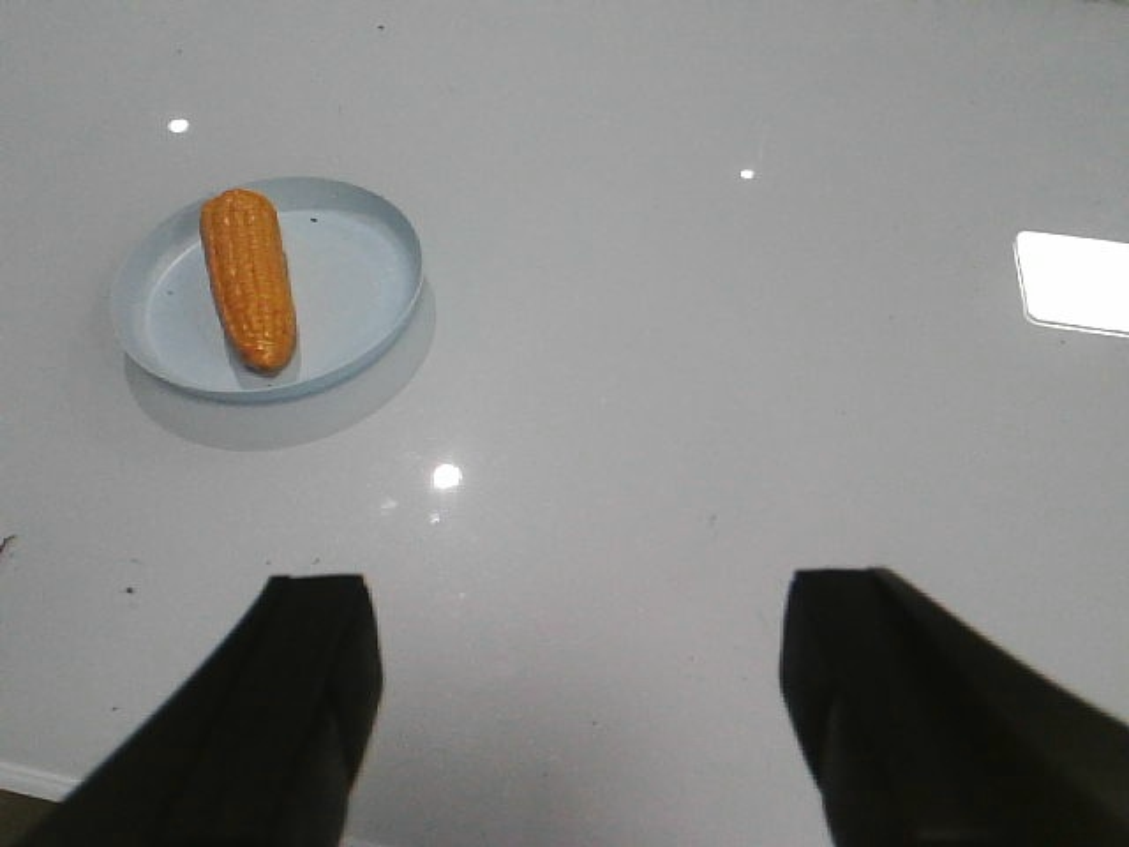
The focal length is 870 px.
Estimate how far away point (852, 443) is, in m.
0.469
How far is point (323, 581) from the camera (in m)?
0.108
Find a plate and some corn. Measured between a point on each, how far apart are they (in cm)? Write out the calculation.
Plate: pixel (350, 246), depth: about 56.5 cm
Corn: pixel (240, 237), depth: about 50.8 cm
Offset across the image: about 5.0 cm
Depth offset = 56.5 - 50.8 = 5.7 cm
Total distance = sqrt(offset across the image^2 + depth offset^2) = sqrt(5.0^2 + 5.7^2) = 7.6 cm
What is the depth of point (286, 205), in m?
0.591
